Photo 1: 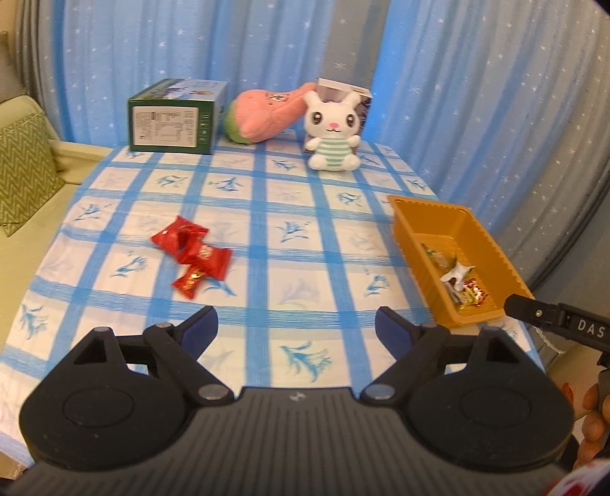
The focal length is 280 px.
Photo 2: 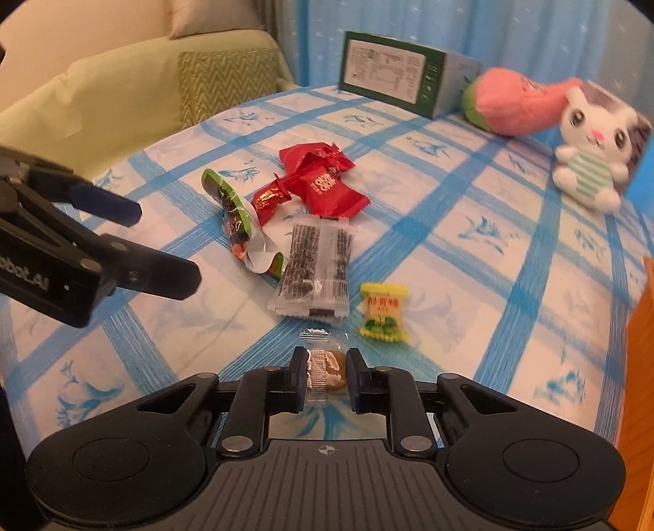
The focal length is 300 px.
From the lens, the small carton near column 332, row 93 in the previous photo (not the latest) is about 23 inches away.
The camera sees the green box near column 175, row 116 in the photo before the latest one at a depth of 21 inches.
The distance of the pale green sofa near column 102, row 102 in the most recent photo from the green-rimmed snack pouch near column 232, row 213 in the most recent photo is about 43 inches.
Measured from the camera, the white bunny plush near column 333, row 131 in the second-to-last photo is 23 inches away.
